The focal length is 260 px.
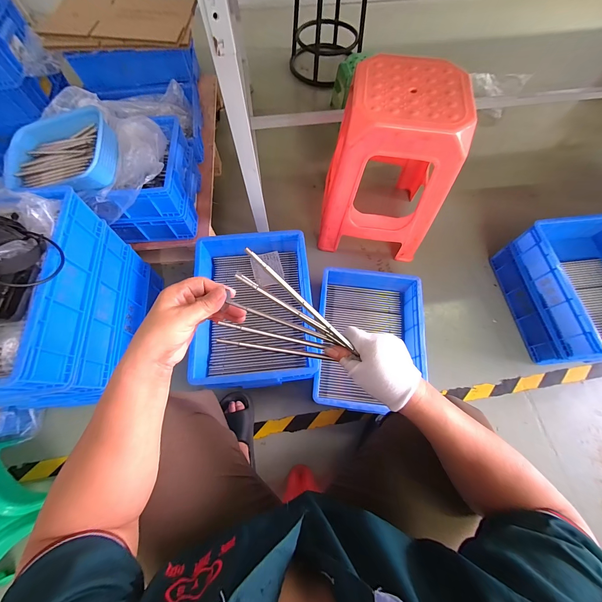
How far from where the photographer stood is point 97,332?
1.893 ft

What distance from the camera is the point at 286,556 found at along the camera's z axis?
229 millimetres

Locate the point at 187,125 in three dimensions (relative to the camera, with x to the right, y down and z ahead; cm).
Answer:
(-40.0, -61.5, 91.5)

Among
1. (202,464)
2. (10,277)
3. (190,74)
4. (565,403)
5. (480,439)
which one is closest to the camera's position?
(480,439)

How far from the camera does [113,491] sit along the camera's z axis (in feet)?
0.897

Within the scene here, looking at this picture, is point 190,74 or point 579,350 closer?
point 579,350

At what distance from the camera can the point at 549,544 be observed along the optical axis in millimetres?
237

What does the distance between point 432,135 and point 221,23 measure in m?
0.445

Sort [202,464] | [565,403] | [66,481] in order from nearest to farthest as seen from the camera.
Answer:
[66,481] → [202,464] → [565,403]

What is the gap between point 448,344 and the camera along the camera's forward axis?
0.862 metres

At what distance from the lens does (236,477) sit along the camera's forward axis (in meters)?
0.413

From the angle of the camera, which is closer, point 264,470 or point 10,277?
point 10,277

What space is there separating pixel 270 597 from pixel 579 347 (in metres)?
0.885

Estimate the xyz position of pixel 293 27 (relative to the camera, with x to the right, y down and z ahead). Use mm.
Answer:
(-34, -1309, 1246)

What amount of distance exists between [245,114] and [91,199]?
439 mm

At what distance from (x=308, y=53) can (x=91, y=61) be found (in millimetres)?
970

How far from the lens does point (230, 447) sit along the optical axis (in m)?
0.421

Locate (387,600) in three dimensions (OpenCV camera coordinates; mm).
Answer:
(58, 203, 176)

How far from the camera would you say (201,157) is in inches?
37.94

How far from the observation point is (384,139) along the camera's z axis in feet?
1.952

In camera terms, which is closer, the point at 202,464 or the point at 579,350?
the point at 202,464

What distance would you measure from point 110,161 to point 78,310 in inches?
15.18

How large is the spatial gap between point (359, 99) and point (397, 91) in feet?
0.328
